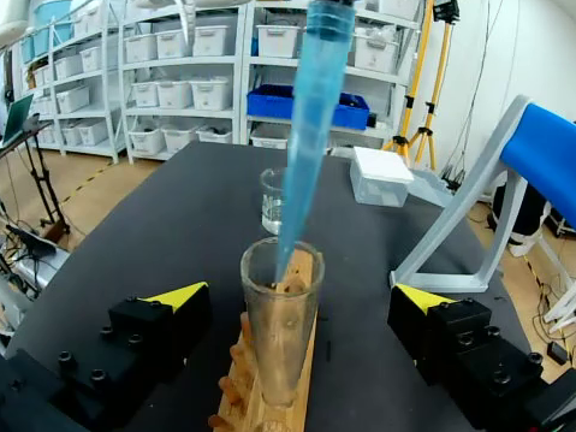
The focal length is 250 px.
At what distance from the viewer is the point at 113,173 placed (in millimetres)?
1972

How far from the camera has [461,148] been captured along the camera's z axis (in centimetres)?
203.9

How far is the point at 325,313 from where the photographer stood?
276mm

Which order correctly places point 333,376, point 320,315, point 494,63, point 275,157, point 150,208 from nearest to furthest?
1. point 333,376
2. point 320,315
3. point 150,208
4. point 275,157
5. point 494,63

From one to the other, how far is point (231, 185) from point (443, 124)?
2285 mm

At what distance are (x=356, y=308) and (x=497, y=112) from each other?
269.9 cm

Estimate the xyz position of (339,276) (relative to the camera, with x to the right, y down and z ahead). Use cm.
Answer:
(6.7, 8.0, 32.4)

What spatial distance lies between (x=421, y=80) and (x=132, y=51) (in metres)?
2.50

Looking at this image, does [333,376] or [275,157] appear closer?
[333,376]

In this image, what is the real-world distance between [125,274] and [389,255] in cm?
37.7

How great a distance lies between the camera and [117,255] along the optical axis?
0.31 metres

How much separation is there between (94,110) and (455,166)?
3.88m

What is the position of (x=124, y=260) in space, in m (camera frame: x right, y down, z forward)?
(-0.235, 0.067, 0.307)

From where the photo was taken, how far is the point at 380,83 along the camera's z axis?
74.48 inches

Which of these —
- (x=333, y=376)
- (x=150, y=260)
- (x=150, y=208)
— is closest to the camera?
(x=333, y=376)

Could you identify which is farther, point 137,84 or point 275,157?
point 137,84

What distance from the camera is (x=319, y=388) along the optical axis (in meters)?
0.20

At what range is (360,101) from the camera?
1845 millimetres

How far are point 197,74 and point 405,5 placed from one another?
1.86m

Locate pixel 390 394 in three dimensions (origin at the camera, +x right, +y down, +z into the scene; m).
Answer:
(0.097, 0.180, 0.191)

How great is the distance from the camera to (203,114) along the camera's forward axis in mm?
1739

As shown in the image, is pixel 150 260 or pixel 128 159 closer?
pixel 150 260

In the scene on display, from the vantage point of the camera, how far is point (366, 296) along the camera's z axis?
0.30 m
